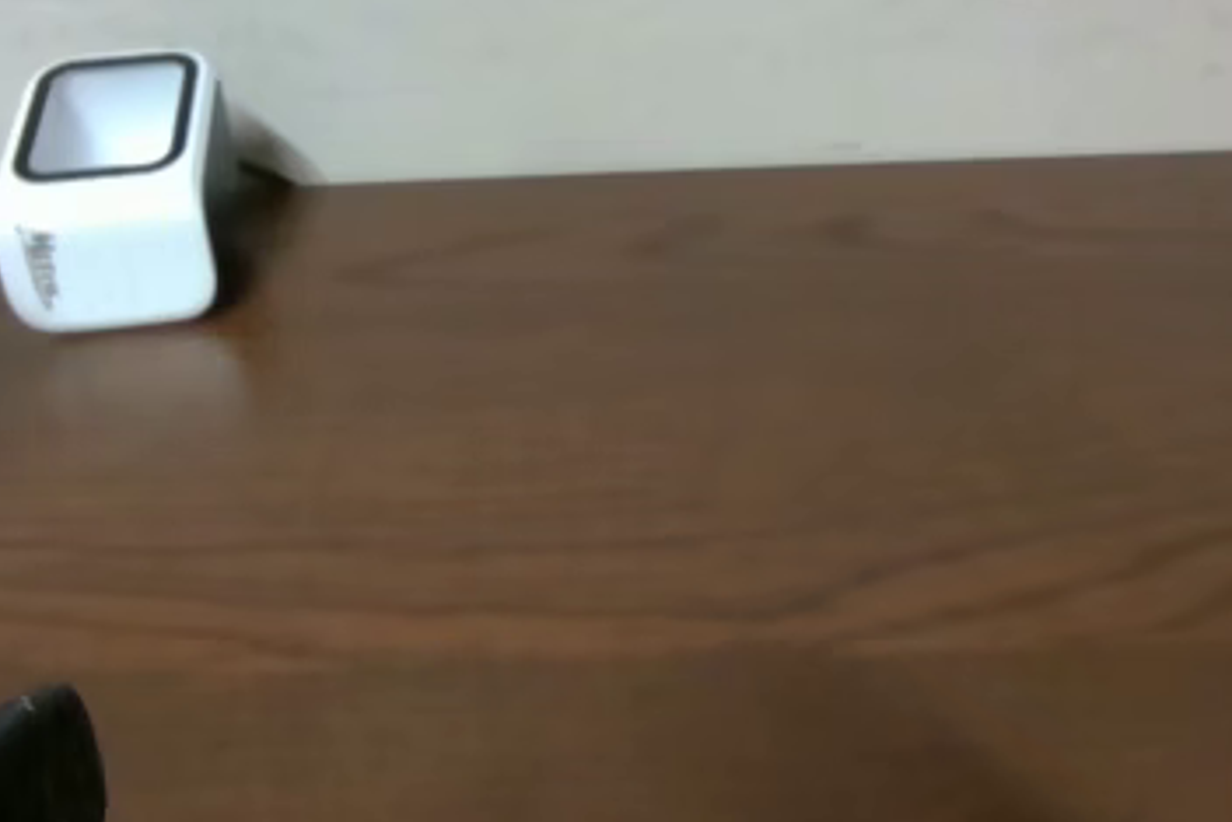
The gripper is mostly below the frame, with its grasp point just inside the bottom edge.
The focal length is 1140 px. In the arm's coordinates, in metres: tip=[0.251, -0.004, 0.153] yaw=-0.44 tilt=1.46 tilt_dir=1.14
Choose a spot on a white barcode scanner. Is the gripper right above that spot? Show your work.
White barcode scanner: pixel (117, 180)
Going straight down, the gripper lands: below the picture
Error right in the picture ≈ -0.230 m
Error up in the picture ≈ 0.378 m
Picture right, in the arm's axes = (cos(yaw), sin(yaw)) = (cos(-0.44), sin(-0.44)) = (0.905, -0.426)
Picture up, in the arm's axes = (-sin(yaw), cos(yaw)) = (0.426, 0.905)
Move = error right × picture right + error up × picture up = -0.230 × (0.905, -0.426) + 0.378 × (0.426, 0.905) = (-0.047, 0.440) m
New position = tip + move = (0.251, -0.004) + (-0.047, 0.440) = (0.204, 0.436) m
Length of the move = √((-0.047)² + 0.440²) = 0.443 m
Lined up (within 0.02 m)? 0.443 ≥ 0.02, so no
